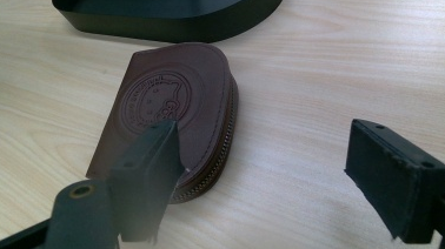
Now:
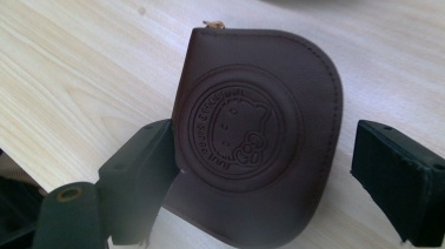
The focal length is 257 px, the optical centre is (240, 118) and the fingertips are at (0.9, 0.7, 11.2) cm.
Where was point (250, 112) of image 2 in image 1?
[167, 88]
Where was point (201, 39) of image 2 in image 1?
[137, 57]
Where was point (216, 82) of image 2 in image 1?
[143, 77]
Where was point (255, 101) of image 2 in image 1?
[170, 81]
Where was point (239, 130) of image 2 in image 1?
[159, 101]
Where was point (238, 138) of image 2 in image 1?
[158, 106]
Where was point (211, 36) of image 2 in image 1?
[143, 54]
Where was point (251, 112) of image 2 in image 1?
[168, 87]
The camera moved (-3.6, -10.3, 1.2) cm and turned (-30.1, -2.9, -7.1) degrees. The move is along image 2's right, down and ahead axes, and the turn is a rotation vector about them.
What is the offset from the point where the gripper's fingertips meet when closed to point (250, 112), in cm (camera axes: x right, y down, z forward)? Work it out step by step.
In image 1: (167, 88)
Lens distortion: small
Without the rotation = (167, 88) rotated by (30.1, 2.9, 7.1) degrees = (180, -83)
Disparity in y = -83 - 112 = -195 px
Pixels from centre = -83 - 118 = -201 px
Depth = (focal length · move down - pixels from centre · move ahead) / disparity = (257 · (-10.3) - (-201) · 1.2) / (-195) = (-2647.1 - (-241.2)) / (-195) = -2405.9 / (-195) = 12.3 cm
Right of the camera = (x - centre x) · depth / focal length = (250 - 240) · 12.3 / 257 = 0.5 cm
Down from the camera = (y - centre y) · depth / focal length = (112 - 118) · 12.3 / 257 = -0.3 cm
Offset = (right, down, depth) - fingertips = (0.5, -0.3, 12.3) - (0.9, 0.7, 11.2) = (-0.4, -1.0, 1.1) cm
Between the fingers? maybe
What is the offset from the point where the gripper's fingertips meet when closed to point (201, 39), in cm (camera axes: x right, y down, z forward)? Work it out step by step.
In image 1: (137, 57)
Lens distortion: small
Without the rotation = (137, 57) rotated by (30.1, 2.9, 7.1) degrees = (140, -140)
Disparity in y = -140 - 39 = -179 px
Pixels from centre = -140 - 118 = -258 px
Depth = (focal length · move down - pixels from centre · move ahead) / disparity = (257 · (-10.3) - (-258) · 1.2) / (-179) = (-2647.1 - (-309.6)) / (-179) = -2337.5 / (-179) = 13.1 cm
Right of the camera = (x - centre x) · depth / focal length = (201 - 240) · 13.1 / 257 = -2.0 cm
Down from the camera = (y - centre y) · depth / focal length = (39 - 118) · 13.1 / 257 = -4.0 cm
Offset = (right, down, depth) - fingertips = (-2.0, -4.0, 13.1) - (0.9, 0.7, 11.2) = (-2.9, -4.7, 1.9) cm
Between the fingers? no
